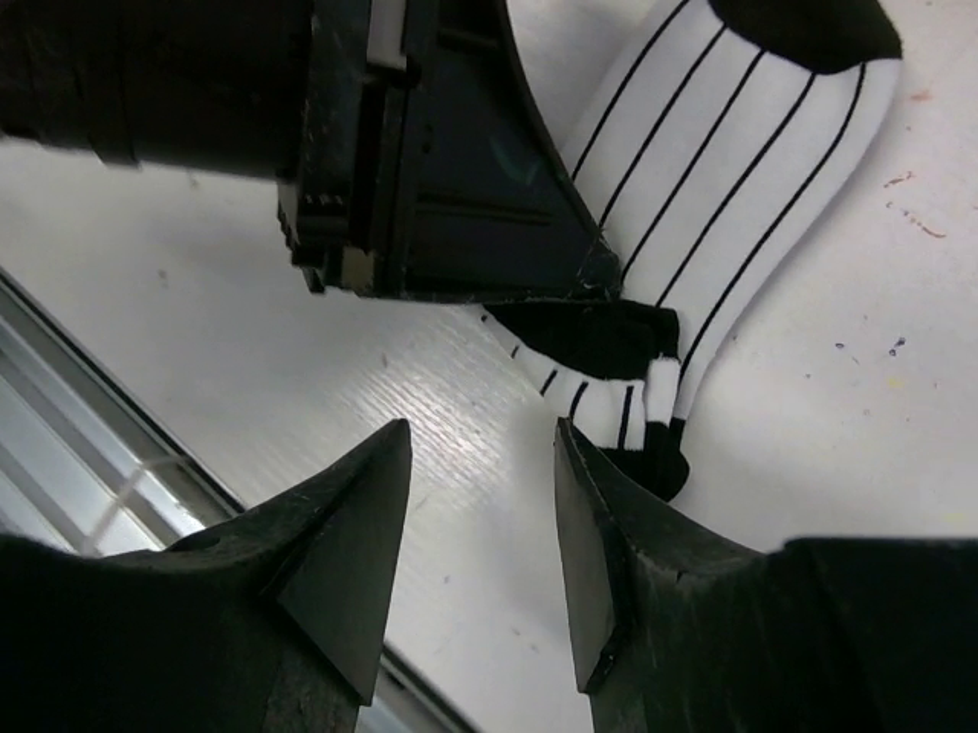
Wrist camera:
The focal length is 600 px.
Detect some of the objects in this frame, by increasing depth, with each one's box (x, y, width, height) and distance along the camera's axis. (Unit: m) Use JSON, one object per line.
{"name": "black and white striped sock", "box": [481, 302, 207, 196], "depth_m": 0.179}
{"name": "black and white striped sock", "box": [562, 0, 338, 450], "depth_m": 0.198}

